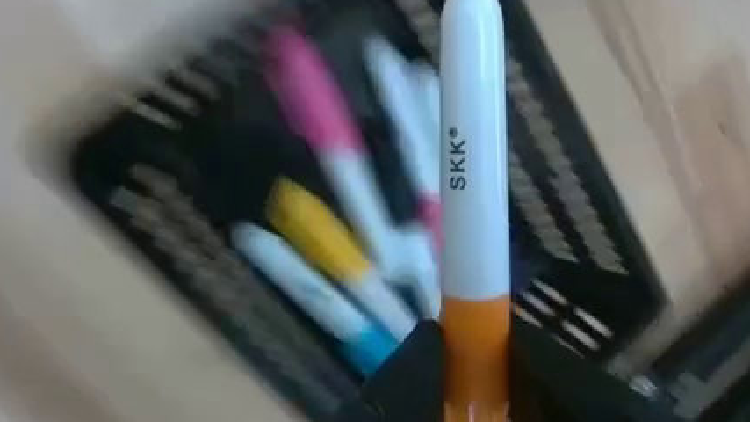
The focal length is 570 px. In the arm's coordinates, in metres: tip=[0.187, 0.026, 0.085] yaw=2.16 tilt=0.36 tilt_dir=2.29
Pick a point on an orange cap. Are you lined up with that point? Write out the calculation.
Orange cap: at (476, 354)
Spot straight below the gripper: (358, 219)
Offset right in the image ≈ -0.007 m (measured parallel to the ground, though from here the point appears right of the landing spot)
Offset up in the image ≈ 0.004 m
Image right, in the arm's axes = (cos(yaw), sin(yaw)) = (cos(2.16), sin(2.16)) = (-0.556, 0.831)
Image up, in the arm's axes = (-sin(yaw), cos(yaw)) = (-0.831, -0.556)
Move = offset right × image right + offset up × image up = -0.007 × (-0.556, 0.831) + 0.004 × (-0.831, -0.556) = (0.001, -0.008) m
New position = tip + move = (0.187, 0.026) + (0.001, -0.008) = (0.188, 0.018) m
Distance to move = √(0.001² + (-0.008)²) = 0.008 m
Lined up (within 0.02 m)? 0.008 < 0.02, so yes
